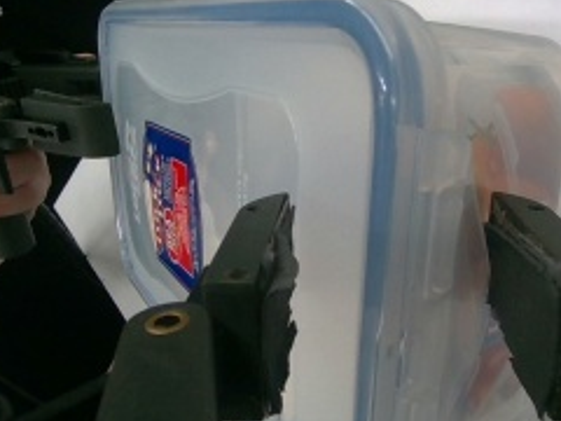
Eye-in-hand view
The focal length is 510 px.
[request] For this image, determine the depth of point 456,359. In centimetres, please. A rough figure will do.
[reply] 9 cm.
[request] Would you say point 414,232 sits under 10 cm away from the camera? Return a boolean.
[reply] True
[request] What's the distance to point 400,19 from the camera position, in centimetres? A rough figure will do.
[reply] 8 cm.
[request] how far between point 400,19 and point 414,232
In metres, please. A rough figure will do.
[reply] 0.03 m.
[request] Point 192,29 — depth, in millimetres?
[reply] 163 mm.
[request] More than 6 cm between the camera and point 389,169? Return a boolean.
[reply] True
